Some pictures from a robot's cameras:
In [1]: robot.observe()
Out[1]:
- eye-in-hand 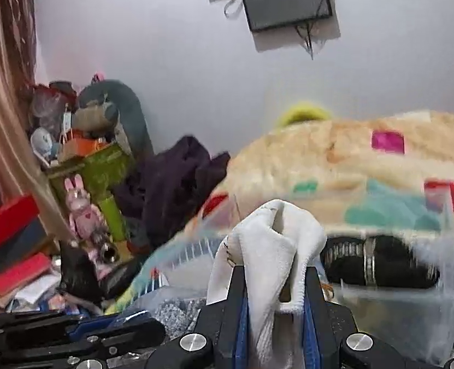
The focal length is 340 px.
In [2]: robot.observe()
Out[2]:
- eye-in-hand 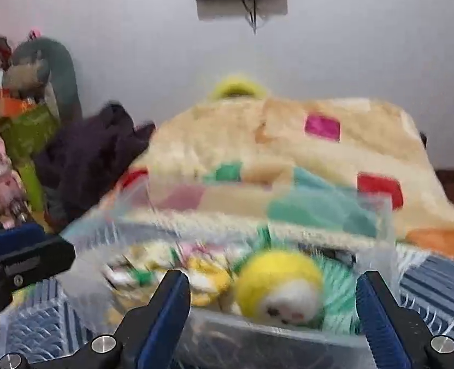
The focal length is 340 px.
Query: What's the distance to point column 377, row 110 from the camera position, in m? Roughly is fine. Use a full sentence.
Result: Point column 377, row 110 has a depth from the camera of 0.8 m.
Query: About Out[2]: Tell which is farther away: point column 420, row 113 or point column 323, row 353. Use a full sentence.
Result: Of point column 420, row 113 and point column 323, row 353, the more distant from the viewpoint is point column 420, row 113.
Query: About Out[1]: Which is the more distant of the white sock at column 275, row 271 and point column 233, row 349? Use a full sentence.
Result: Of the white sock at column 275, row 271 and point column 233, row 349, the one with the larger depth is the white sock at column 275, row 271.
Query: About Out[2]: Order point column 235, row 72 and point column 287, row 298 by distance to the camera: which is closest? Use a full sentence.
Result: Between point column 235, row 72 and point column 287, row 298, the one more in the foreground is point column 287, row 298.
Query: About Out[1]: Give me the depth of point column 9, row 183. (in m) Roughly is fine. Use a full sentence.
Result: Seen from the camera, point column 9, row 183 lies at a depth of 1.6 m.
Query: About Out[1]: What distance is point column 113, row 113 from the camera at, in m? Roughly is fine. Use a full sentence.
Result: From the look of it, point column 113, row 113 is 1.8 m from the camera.
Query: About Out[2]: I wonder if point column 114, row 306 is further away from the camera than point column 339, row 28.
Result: nope
